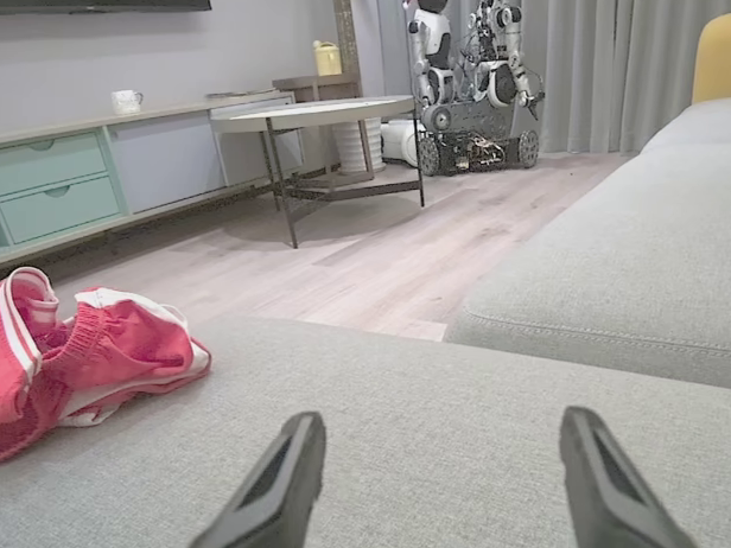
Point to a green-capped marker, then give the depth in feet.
Green-capped marker not found.
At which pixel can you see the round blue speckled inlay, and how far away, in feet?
Round blue speckled inlay not visible.
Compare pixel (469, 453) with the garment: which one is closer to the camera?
Pixel (469, 453).
